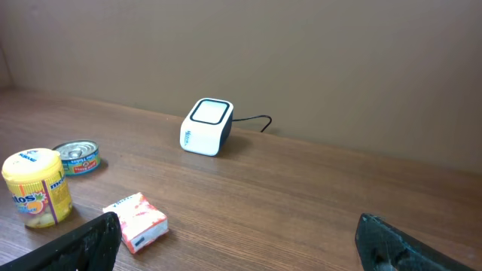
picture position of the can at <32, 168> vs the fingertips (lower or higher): higher
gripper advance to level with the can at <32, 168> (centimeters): 17.3
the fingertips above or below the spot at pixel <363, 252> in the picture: above
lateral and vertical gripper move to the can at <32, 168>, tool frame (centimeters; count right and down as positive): (-24.9, 8.7)
